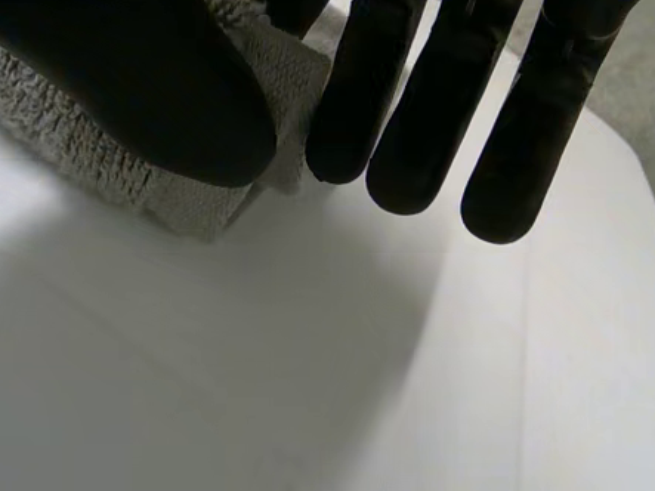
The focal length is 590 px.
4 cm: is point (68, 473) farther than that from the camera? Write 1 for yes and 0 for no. 1
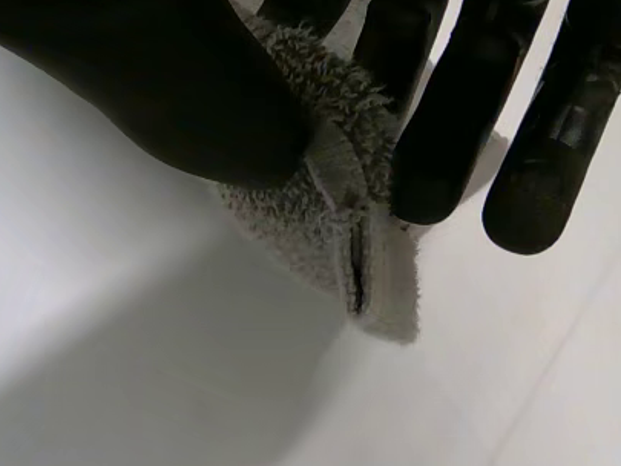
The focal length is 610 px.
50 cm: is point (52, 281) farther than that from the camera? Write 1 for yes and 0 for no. 0
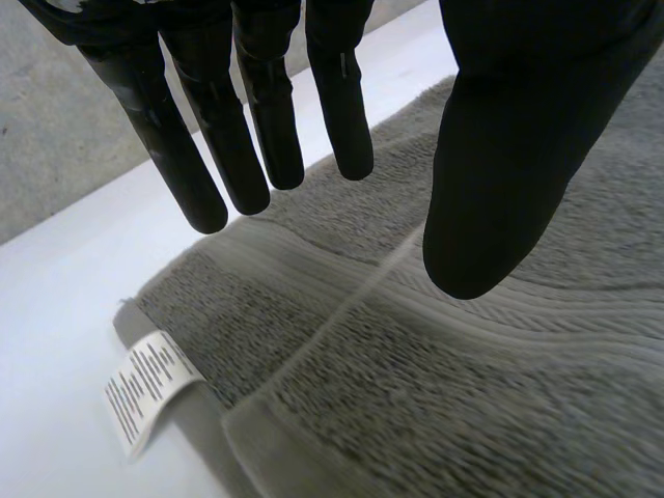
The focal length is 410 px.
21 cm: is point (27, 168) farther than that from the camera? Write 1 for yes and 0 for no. 1
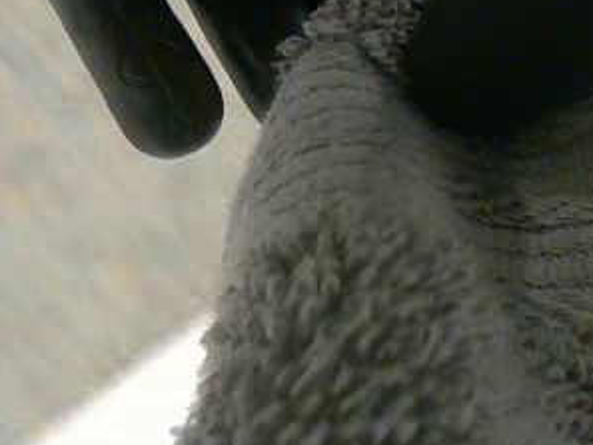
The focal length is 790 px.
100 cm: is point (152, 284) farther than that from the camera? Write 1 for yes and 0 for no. 0
